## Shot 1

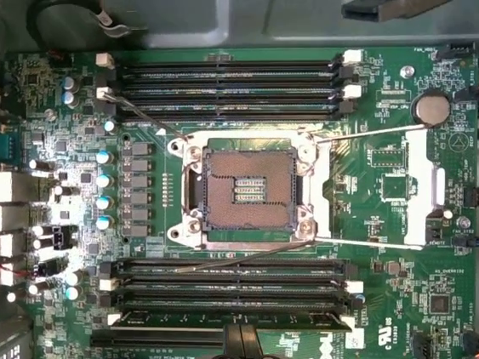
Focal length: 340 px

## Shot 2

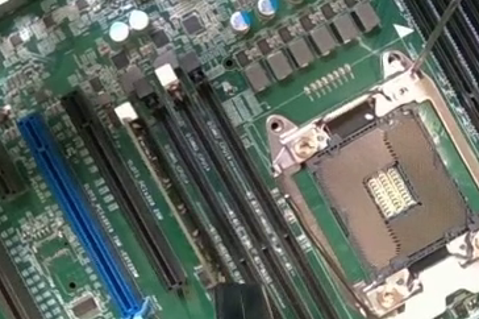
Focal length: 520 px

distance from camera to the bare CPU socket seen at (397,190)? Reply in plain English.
The camera sees the bare CPU socket seen at (397,190) at a depth of 8.5 in.
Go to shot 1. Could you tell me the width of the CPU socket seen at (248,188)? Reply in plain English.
Width-wise, the CPU socket seen at (248,188) comes in at 2.3 in.
